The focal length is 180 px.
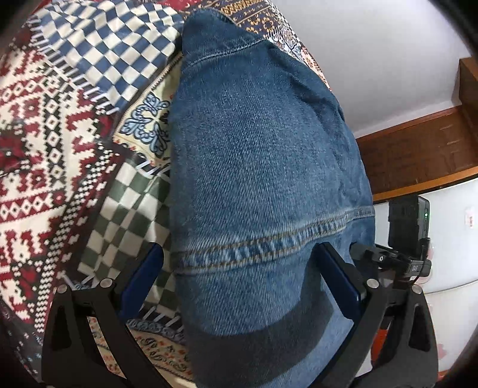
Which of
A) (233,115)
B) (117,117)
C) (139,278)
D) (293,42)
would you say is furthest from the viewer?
(293,42)

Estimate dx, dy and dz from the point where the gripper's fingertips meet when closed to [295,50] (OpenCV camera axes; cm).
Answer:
(14.8, -41.1, 23.1)

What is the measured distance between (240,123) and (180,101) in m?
0.05

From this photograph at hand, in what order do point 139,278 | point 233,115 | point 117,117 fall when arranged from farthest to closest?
point 117,117 → point 233,115 → point 139,278

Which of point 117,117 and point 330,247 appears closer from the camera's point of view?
point 330,247

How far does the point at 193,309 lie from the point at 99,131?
0.14 meters

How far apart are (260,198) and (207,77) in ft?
0.29

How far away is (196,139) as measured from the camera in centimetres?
9.9

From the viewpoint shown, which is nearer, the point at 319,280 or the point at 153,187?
the point at 319,280

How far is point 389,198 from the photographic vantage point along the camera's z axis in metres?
0.97

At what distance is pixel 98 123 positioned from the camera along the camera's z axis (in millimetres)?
106

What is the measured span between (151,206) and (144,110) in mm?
83

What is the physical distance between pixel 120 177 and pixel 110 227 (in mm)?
39

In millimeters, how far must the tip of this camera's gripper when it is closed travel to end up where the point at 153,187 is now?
76

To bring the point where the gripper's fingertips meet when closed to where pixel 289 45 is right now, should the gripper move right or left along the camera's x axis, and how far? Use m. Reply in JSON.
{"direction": "right", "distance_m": 0.127}

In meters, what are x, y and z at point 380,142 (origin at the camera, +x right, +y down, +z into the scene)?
(1.603, -0.565, 1.584)

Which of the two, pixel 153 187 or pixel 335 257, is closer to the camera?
pixel 335 257

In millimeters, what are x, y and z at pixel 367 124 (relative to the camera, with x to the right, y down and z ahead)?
(1519, -810, 1698)

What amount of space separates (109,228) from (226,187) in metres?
0.09

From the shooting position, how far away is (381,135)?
1587 millimetres

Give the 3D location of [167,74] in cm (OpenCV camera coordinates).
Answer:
(-6.9, -11.2, 13.9)

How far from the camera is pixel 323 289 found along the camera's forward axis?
9.8 centimetres

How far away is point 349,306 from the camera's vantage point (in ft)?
0.20

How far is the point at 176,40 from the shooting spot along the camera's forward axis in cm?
12.7

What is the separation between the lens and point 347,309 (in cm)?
6.4

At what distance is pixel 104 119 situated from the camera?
109 millimetres

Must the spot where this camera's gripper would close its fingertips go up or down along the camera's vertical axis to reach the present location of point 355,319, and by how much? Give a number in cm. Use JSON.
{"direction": "down", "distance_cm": 2.2}
